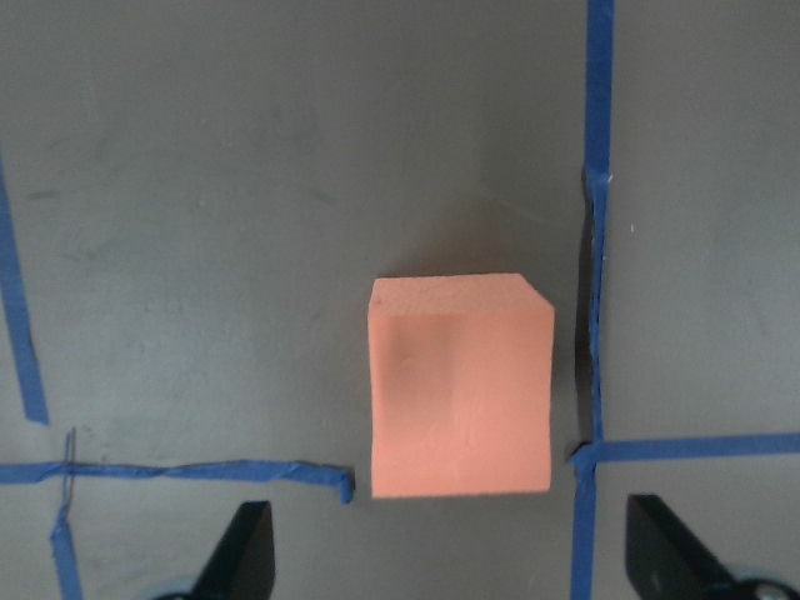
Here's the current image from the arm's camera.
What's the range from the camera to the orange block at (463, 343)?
around 179 mm

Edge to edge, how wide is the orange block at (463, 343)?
around 56 mm

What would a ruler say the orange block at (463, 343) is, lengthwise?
around 80 mm

